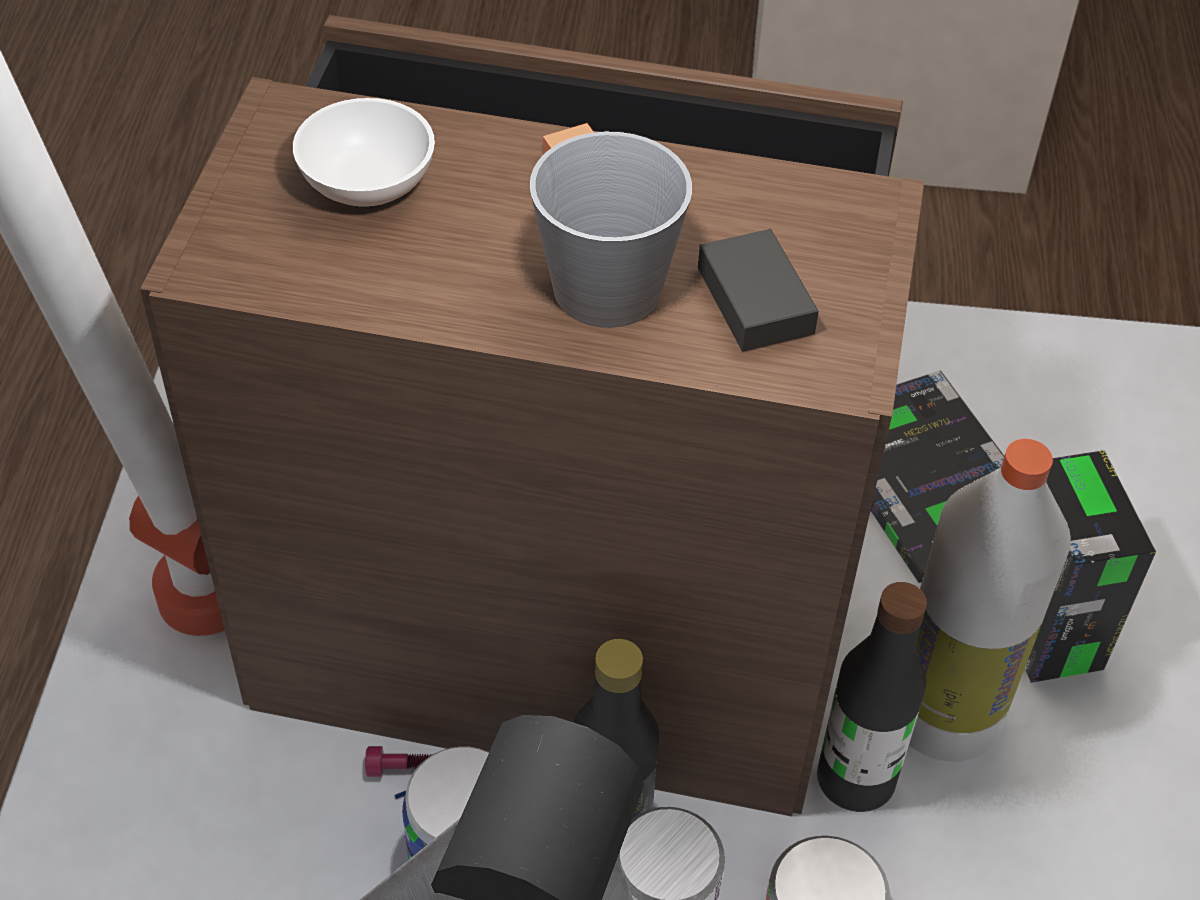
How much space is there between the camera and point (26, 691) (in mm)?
2099

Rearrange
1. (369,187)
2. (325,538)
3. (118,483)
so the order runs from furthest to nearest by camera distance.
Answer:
1. (118,483)
2. (325,538)
3. (369,187)

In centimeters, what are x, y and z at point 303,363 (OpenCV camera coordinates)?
(-17.3, -5.0, 103.6)

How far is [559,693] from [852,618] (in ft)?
0.968

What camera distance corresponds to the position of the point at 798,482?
1025 mm

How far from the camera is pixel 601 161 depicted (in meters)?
1.006

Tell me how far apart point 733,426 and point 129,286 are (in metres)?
1.716

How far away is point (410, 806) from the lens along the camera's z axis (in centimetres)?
120.4

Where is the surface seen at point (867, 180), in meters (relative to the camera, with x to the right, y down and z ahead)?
(0.165, -0.166, 1.096)

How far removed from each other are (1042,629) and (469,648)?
44.5cm

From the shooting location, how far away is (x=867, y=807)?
131.7cm

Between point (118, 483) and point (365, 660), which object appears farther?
point (118, 483)

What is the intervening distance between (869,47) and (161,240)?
1.058 metres

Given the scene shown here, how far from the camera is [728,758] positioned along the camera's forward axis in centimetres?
127.4

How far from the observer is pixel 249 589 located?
123.5cm

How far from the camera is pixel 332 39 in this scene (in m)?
1.216

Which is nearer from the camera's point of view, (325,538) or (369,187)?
(369,187)

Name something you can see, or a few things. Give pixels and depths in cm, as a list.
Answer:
- box [757, 289]: 100.4 cm
